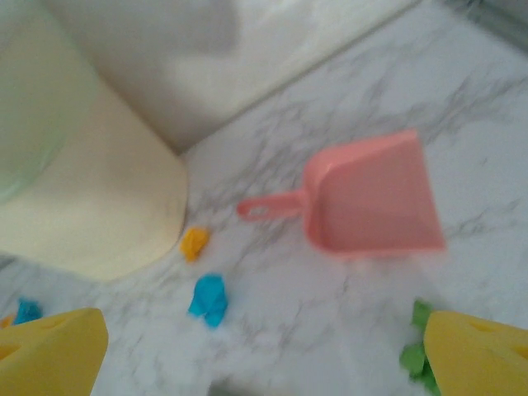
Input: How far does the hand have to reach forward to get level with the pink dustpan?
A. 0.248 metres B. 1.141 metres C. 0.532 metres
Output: A.
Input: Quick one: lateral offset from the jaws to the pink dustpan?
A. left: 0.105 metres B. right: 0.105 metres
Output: B.
